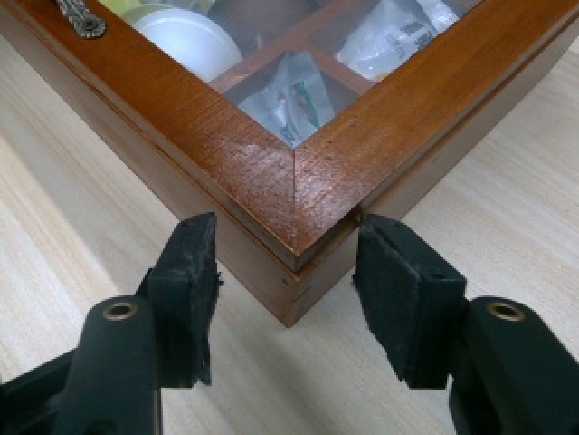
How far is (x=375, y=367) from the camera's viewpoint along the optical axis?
0.455 feet

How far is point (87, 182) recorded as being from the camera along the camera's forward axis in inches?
6.67

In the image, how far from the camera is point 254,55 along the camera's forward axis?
137 millimetres

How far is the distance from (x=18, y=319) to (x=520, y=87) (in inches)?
8.59

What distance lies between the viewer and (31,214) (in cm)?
16.0

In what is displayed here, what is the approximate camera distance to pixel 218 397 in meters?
0.130

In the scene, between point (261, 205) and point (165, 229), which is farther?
point (165, 229)

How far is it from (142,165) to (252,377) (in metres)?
0.089

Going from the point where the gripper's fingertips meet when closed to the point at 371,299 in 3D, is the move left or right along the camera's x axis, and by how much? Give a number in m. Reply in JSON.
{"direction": "right", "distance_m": 0.020}

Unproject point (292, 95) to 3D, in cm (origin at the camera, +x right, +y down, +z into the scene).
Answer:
(0.1, -4.1, 13.2)

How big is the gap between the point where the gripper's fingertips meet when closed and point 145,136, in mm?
54

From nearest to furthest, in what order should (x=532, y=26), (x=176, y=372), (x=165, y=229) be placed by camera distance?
(x=176, y=372) < (x=532, y=26) < (x=165, y=229)

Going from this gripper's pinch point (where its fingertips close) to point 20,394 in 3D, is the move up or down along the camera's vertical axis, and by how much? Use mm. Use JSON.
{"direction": "down", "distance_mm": 21}

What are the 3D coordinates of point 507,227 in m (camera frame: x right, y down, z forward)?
(0.089, 0.004, 0.169)

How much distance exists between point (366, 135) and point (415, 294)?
5.1 cm

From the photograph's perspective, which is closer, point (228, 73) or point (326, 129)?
point (326, 129)

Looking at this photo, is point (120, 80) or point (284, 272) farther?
point (120, 80)

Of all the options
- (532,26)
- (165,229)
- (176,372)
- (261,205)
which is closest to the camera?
(176,372)

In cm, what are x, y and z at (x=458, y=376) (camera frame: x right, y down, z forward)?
(3.0, 2.8, 7.2)

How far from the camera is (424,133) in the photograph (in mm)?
95

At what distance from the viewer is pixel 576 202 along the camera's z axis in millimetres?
176

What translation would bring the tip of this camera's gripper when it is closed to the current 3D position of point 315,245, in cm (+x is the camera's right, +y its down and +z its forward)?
(0.7, 0.0, -2.6)

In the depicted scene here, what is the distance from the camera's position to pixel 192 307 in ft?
0.227

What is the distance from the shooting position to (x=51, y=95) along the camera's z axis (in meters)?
0.194

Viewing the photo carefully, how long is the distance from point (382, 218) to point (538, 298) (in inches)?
3.87

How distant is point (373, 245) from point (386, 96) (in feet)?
0.132

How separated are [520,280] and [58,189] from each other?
0.638ft
